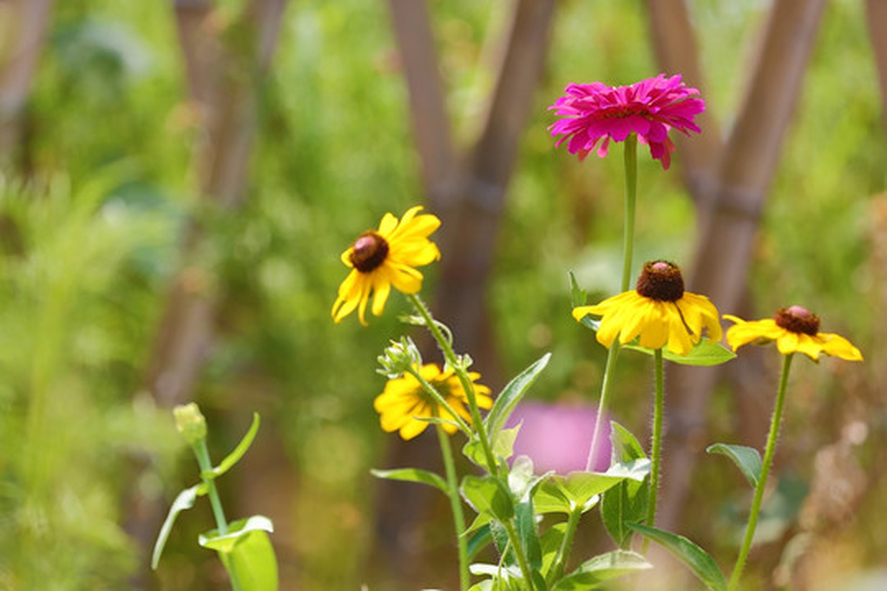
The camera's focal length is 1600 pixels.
How far does the camera sit from the flower stem near column 625, row 288?
1. 1092 millimetres
2. 499 millimetres
3. 739 millimetres
4. 1615 millimetres
-> 3
I want to know how far the pink zinnia near column 626, row 115 is from the camera.
1. 191 millimetres
2. 725 millimetres
3. 98 millimetres
4. 372 millimetres
-> 2
What's the distance to the yellow daisy-like flower near column 656, row 312 from the camera position?
1. 703 millimetres
2. 436 millimetres
-> 1
Distance of the serrated leaf near column 626, row 490 from the lens?
1. 1637 millimetres
2. 161 millimetres
3. 349 millimetres
4. 756 millimetres
-> 4
How far back from the lens is the blurred leaf near column 695, row 353?
1. 752 millimetres
2. 1397 millimetres
3. 218 millimetres
4. 405 millimetres
-> 1
Estimate how far from the lens the surface at column 403, row 388 is.
1. 1623 millimetres
2. 806 millimetres
-> 2
Find the depth of the surface at column 669, row 334.
1. 3074 millimetres
2. 702 millimetres
3. 1469 millimetres
-> 2
